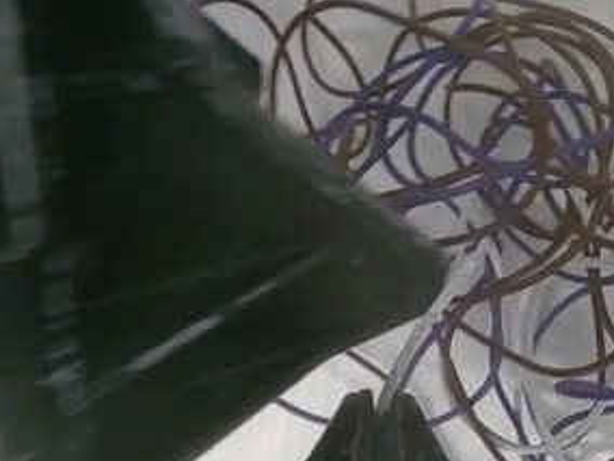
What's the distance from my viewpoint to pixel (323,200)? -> Somewhere near 13.2 cm.
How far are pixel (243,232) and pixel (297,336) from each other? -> Straight line: 2.2 cm.
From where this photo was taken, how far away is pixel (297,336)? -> About 13.9 cm from the camera.
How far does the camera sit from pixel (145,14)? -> That's 9.9 cm.
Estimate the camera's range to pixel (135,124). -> Approximately 10.8 cm.
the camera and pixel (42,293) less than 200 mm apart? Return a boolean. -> True
